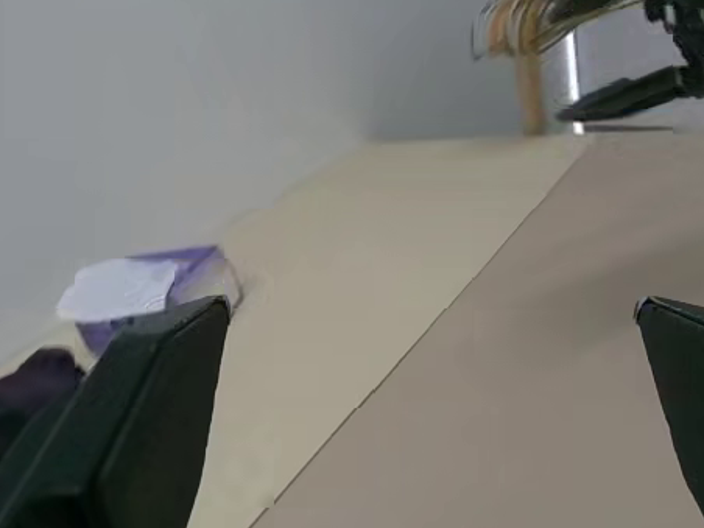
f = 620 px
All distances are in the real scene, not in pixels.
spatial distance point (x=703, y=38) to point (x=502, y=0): 50.9 centimetres
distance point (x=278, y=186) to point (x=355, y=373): 46.8 centimetres
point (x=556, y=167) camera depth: 70.8 centimetres
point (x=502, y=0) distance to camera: 74.8 centimetres
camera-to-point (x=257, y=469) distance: 35.9 centimetres
